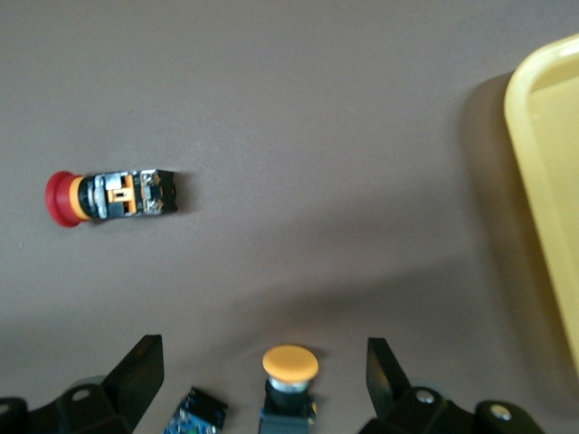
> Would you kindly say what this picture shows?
It shows a robot gripper's view of a plain surface with a few push-button style parts and part of a yellow container.
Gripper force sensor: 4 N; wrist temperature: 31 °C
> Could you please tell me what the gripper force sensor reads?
The gripper force sensor reads 4 N.
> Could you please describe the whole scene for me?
A grey surface is seen from above, with a red-capped button-like part lying on its side at the left and part of a yellow tray at the right edge. Black gripper fingers reach in from the bottom, with a part that has a yellow-orange cap between them. A small dark and blue object sits beside that part.
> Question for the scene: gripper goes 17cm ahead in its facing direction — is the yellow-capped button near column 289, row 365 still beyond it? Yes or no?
no
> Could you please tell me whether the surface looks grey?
Yes, it looks grey.
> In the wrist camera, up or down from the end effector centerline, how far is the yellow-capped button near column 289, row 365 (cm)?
The yellow-capped button near column 289, row 365 is 5cm down.
